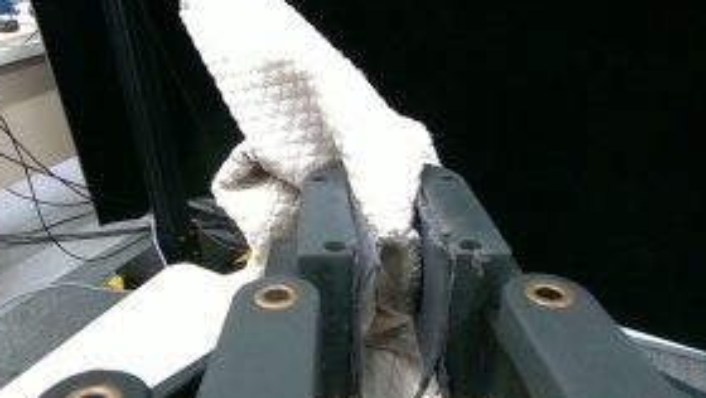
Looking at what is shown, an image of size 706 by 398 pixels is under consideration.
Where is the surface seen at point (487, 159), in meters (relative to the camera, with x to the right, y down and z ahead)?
(0.273, -0.081, 1.121)

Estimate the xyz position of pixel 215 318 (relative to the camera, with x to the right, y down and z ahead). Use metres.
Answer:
(-0.145, 0.125, 0.577)

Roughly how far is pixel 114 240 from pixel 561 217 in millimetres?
1469

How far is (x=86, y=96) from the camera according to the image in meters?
1.411

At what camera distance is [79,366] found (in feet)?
1.732

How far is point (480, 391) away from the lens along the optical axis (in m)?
0.085

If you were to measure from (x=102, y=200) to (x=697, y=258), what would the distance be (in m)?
1.472

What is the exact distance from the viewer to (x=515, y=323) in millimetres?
68

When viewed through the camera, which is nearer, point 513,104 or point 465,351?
point 465,351

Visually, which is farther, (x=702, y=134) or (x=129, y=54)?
(x=129, y=54)

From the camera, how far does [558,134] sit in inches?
40.58

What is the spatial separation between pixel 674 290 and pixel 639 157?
29.0cm

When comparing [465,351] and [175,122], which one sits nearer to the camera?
[465,351]

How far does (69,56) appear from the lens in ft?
4.402

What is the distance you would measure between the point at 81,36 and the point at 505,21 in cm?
102.8

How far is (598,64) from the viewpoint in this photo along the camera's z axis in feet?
3.085

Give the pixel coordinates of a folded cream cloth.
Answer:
(306, 107)

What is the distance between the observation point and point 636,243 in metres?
1.062
